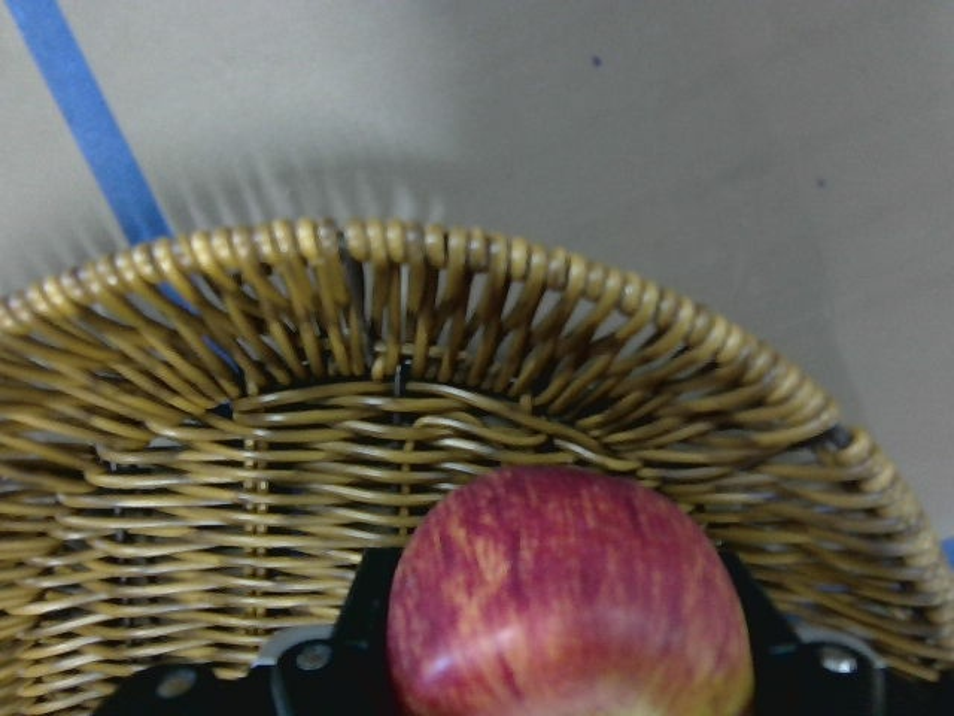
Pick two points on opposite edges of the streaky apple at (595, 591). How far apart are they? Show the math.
Real size ≈ 5.4 cm
Edges: (392, 591), (734, 591)
Size in pixels = 734 - 392 = 342 px
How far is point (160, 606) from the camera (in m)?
0.159
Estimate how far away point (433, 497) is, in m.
0.153
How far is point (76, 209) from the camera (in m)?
0.142
